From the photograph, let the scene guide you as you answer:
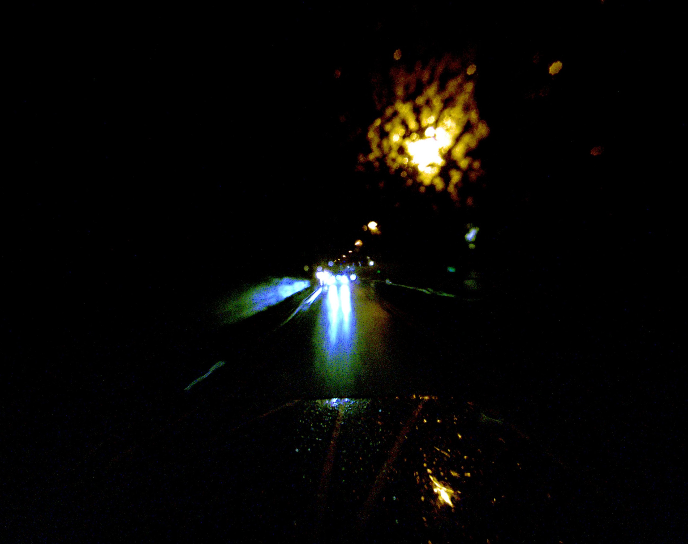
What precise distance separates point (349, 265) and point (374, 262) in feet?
108

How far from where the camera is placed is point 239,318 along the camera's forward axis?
707 cm

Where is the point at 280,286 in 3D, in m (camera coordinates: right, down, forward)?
(-3.33, 0.62, 12.45)

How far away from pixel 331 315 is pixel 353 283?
23188 millimetres

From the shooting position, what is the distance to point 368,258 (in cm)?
4881

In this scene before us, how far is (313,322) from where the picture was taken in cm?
807

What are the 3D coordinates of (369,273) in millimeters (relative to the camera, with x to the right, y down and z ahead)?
(4929, -149, 49946)

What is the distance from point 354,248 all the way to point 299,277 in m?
19.6

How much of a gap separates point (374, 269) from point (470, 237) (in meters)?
32.0

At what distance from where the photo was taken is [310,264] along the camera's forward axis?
86.8 feet

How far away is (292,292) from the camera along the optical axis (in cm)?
1497

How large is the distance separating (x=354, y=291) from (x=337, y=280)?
9450 mm

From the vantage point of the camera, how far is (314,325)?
7.66 meters

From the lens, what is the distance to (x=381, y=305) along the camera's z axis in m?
11.5

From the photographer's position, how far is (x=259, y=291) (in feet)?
30.4

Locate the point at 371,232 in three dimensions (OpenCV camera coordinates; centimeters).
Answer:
(234, -375, 2158)

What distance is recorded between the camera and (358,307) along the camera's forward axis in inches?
433

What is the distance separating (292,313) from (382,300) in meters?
5.56
